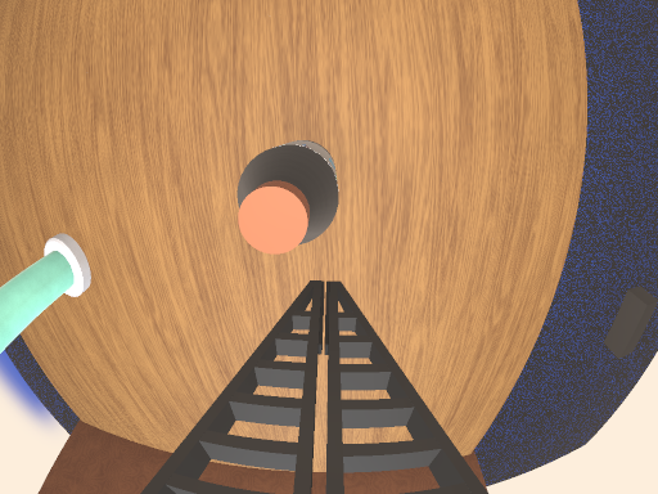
I need to move sideways to line up with the bottle @ column 279, row 203, and the move is 0.019 m to the left.
The surface at column 378, row 120 sits 0.168 m from the gripper's fingertips.
To be level with the bottle @ column 279, row 203, the gripper must still advance 0.006 m.
